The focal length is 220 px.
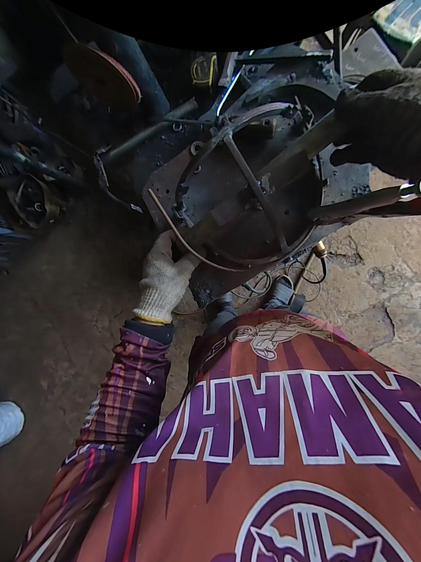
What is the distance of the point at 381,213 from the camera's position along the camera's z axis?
24.3cm

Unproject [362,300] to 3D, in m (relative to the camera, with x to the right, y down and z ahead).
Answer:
(0.773, 0.098, 1.108)

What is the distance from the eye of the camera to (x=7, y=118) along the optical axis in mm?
1314

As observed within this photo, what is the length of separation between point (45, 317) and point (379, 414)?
1790 mm

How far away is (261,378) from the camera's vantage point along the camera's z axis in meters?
0.23

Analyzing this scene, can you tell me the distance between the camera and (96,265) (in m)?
1.39

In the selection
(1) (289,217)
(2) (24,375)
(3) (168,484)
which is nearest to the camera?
(3) (168,484)

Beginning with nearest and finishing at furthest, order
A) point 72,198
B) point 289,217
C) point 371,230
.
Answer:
point 289,217 < point 371,230 < point 72,198

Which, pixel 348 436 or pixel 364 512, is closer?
pixel 364 512

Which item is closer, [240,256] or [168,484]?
[168,484]

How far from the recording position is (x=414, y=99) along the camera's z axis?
0.661ft

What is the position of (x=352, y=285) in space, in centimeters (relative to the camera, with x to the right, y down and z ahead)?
(72.1, 2.2, 111.1)

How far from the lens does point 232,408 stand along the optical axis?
21.5cm

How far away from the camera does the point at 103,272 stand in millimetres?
1403

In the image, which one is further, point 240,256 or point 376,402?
point 240,256

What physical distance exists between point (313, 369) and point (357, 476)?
0.09 m

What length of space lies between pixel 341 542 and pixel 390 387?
120 millimetres

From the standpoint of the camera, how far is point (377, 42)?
60.4 cm

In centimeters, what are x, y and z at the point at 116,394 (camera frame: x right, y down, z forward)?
(-12.4, 14.9, 28.7)

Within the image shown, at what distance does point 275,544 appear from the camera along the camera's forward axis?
0.12 metres

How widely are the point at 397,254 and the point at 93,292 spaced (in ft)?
5.52

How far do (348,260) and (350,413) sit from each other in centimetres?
112.7

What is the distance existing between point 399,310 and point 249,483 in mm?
1288
